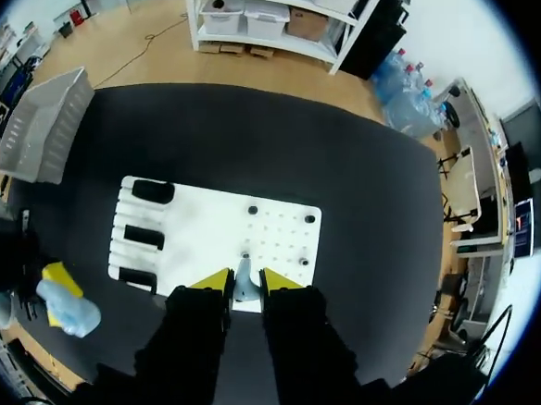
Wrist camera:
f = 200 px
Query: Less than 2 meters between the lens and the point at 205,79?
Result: yep
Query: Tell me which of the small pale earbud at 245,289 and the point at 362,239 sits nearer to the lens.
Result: small pale earbud at 245,289
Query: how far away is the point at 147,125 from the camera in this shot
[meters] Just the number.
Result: 0.254
